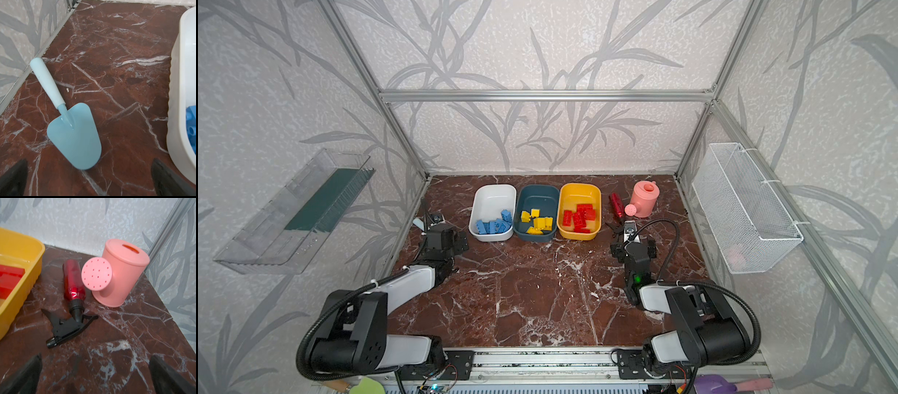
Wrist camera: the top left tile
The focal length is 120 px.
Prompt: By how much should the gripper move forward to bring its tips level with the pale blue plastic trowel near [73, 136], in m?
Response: 0.076 m

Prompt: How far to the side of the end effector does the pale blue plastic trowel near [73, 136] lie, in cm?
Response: Left by 2.0 cm

